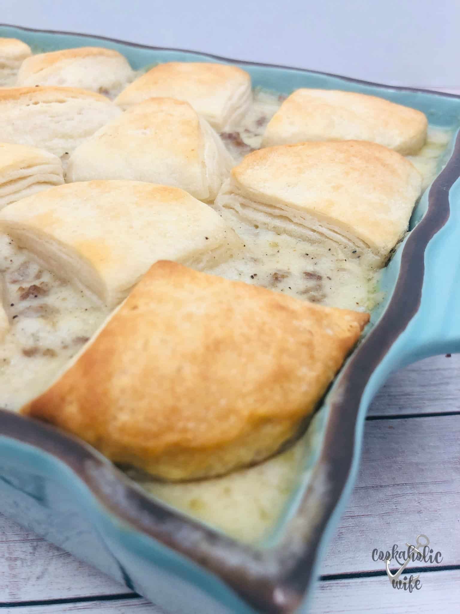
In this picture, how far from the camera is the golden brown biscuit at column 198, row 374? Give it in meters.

About 0.194 m

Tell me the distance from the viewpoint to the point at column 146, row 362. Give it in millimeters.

About 195 mm

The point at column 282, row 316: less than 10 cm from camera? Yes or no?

No

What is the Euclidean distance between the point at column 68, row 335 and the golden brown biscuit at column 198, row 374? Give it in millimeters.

About 44 mm

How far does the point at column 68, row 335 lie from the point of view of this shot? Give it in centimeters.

About 22.1 cm

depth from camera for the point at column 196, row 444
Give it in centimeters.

About 18.6 cm

